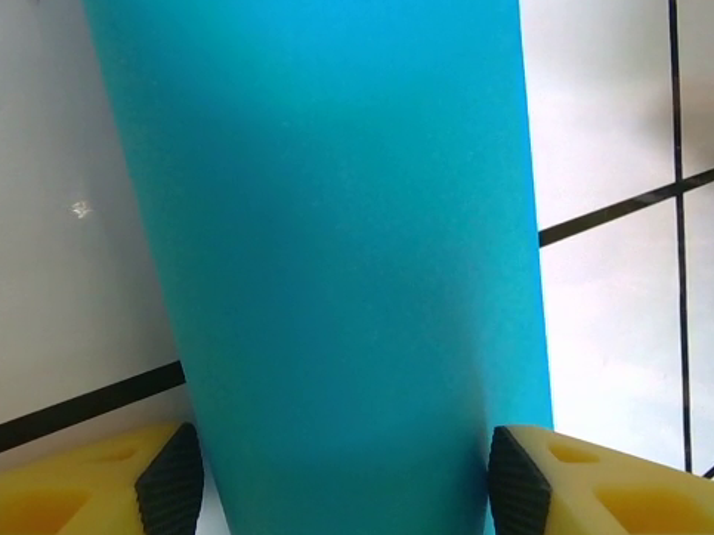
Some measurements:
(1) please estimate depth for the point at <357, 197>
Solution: about 2.6 inches
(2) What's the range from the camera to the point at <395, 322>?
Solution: about 2.8 inches
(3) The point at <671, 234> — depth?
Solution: about 6.6 inches
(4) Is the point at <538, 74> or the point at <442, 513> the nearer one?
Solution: the point at <442, 513>
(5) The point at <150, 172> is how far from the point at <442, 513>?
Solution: about 2.3 inches
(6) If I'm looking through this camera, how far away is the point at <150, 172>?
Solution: about 2.5 inches
